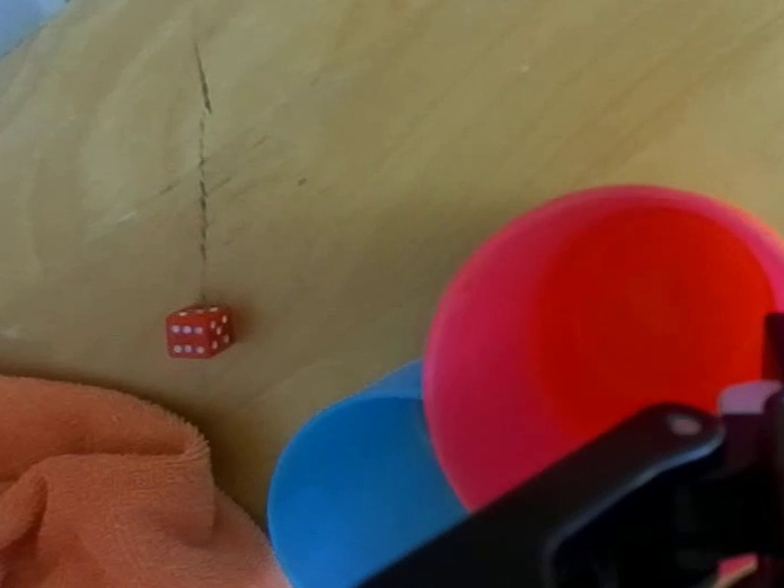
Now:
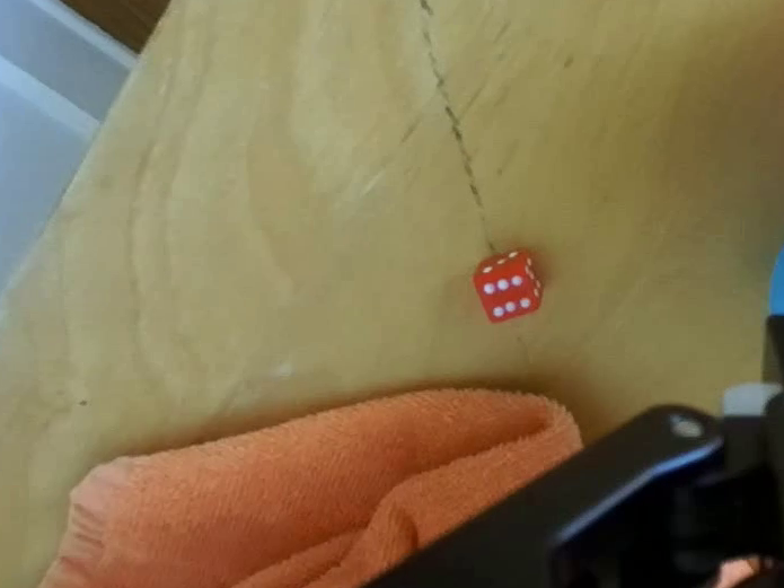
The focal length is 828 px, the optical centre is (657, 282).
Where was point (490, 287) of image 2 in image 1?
[177, 328]
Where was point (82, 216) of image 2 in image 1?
out of view
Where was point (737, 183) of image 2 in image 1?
[408, 316]
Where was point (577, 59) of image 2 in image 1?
[309, 181]
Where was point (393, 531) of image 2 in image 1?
[27, 492]
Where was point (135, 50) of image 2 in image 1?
hidden
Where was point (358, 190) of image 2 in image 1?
[115, 217]
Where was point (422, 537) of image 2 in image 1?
[48, 506]
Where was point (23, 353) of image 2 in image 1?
out of view
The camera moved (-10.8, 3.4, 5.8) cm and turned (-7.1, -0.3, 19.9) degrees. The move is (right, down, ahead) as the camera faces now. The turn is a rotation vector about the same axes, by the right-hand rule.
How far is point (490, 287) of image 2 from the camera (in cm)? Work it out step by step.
Same point in image 1: (177, 328)
Lens distortion: small
With the camera's turn undone = (177, 328) rotated by (7.1, 0.3, -19.9) degrees = (214, 385)
Shift in x = 214 - 490 = -276 px
Pixels from centre = 214 - 657 = -443 px
Depth = (focal length * move right - pixels from centre * move ahead) / shift = (828 * (-10.8) - (-443) * 5.8) / (-276) = (-8942.4 - (-2569.4)) / (-276) = -6373 / (-276) = 23.1 cm
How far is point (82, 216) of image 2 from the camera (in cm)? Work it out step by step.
Same point in image 1: out of view, so can't triangulate
Estimated depth: about 23.5 cm
